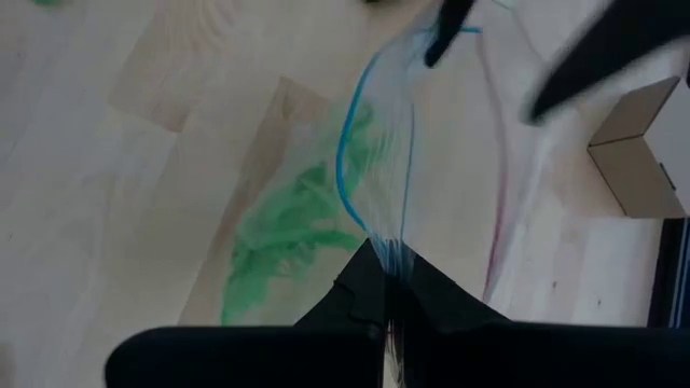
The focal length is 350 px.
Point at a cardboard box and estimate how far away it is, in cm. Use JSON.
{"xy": [640, 140], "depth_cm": 32.5}
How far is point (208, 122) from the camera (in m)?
0.224
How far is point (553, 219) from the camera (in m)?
0.344
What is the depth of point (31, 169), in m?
0.187
